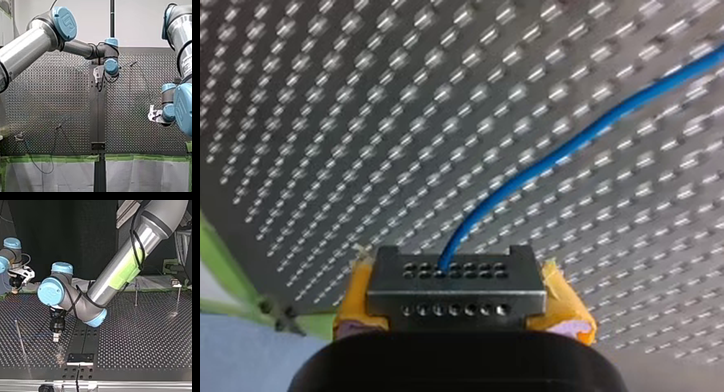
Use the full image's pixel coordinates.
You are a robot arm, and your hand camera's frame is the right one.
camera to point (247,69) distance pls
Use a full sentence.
The distance between the camera and point (247,69) comes out to 289 millimetres.
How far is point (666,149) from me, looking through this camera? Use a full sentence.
The camera is separated from point (666,149) by 246 millimetres.
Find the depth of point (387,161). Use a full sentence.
From where the picture was taken, point (387,161) is about 305 millimetres away.
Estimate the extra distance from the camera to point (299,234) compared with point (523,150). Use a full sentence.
Depth-wise, point (299,234) exceeds point (523,150) by 115 millimetres.
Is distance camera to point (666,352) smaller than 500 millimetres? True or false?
True.
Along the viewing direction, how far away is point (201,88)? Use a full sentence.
The distance between the lens and point (201,88) is 310 millimetres.
